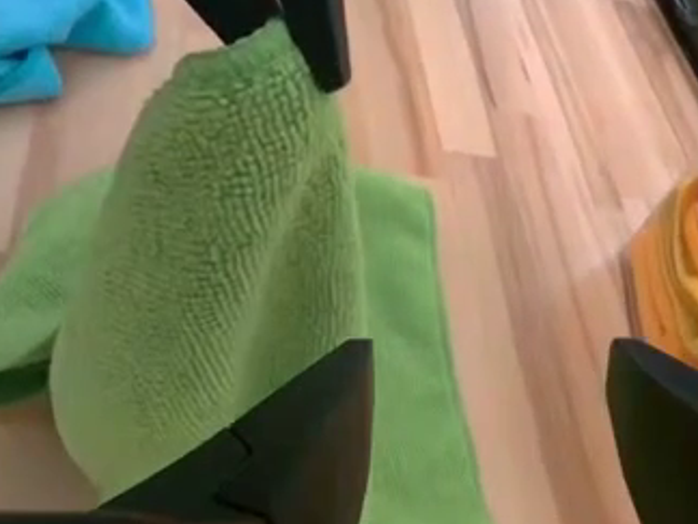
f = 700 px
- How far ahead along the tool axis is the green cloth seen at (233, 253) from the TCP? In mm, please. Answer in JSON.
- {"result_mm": 33}
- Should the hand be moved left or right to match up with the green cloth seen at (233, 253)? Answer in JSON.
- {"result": "left"}
